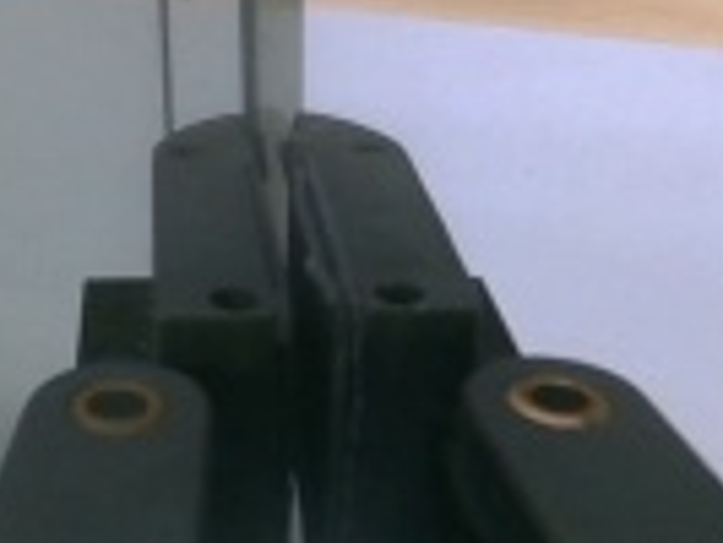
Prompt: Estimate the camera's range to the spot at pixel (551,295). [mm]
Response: The spot at pixel (551,295) is at a depth of 209 millimeters.

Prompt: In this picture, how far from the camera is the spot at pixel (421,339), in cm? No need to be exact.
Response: Measured from the camera, the spot at pixel (421,339) is 8 centimeters away.

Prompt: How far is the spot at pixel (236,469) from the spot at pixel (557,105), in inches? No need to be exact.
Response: The straight-line distance between the spot at pixel (236,469) and the spot at pixel (557,105) is 7 inches.

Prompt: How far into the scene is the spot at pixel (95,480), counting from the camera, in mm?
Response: The camera sees the spot at pixel (95,480) at a depth of 64 millimeters.

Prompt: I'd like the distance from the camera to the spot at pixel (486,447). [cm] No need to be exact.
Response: Looking through the camera, the spot at pixel (486,447) is about 7 centimeters away.

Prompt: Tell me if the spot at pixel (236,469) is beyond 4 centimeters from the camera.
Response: Yes.

